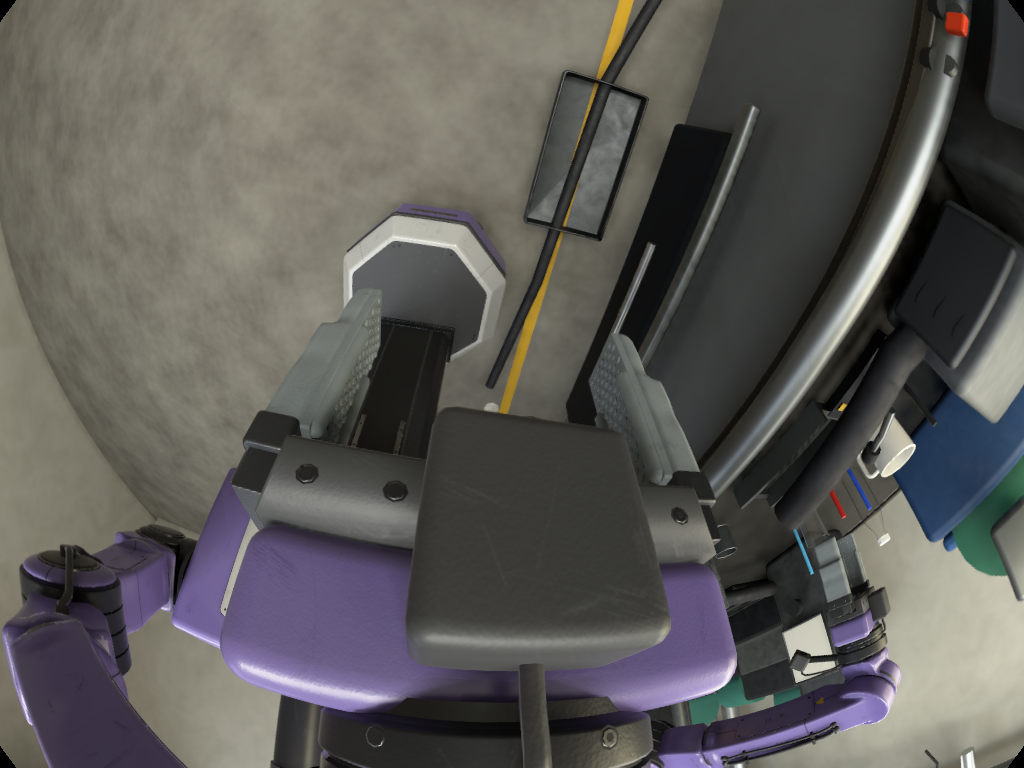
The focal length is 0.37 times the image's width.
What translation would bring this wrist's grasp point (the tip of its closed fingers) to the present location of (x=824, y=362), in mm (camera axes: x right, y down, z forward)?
(418, -9, 220)

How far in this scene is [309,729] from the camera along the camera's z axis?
9.81 inches

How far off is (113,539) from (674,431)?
4884mm

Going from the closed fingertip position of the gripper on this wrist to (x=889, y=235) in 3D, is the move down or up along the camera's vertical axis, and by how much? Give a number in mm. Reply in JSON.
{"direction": "up", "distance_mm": 155}

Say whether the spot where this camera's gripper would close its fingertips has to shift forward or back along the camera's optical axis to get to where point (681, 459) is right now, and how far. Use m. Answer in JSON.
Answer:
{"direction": "back", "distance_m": 0.053}

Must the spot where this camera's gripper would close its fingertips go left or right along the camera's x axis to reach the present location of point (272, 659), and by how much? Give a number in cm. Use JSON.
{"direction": "left", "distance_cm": 2.7}

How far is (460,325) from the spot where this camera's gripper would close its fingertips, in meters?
0.972

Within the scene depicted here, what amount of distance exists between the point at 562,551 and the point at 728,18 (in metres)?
1.287

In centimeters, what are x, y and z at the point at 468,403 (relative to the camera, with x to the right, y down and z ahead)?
(-19.2, 8.6, 165.7)

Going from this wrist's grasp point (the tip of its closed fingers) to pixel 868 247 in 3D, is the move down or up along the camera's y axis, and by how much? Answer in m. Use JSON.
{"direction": "up", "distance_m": 0.143}

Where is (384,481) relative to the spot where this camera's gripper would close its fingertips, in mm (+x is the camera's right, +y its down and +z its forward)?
(-16, 38, -90)

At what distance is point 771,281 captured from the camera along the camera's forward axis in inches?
21.66

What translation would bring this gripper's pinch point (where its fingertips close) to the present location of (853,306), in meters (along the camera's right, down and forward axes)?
(0.427, -0.075, 0.166)

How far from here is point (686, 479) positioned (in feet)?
0.316

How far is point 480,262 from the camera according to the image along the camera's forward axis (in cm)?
100.8

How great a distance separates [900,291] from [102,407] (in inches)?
155.77

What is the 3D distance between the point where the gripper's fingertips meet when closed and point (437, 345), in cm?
91.4

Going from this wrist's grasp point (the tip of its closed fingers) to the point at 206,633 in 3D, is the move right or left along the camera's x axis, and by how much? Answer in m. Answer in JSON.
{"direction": "left", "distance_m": 0.328}

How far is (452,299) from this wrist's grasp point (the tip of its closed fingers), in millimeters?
932

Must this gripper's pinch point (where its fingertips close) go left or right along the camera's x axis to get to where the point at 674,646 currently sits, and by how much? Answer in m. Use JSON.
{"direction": "right", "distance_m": 0.037}
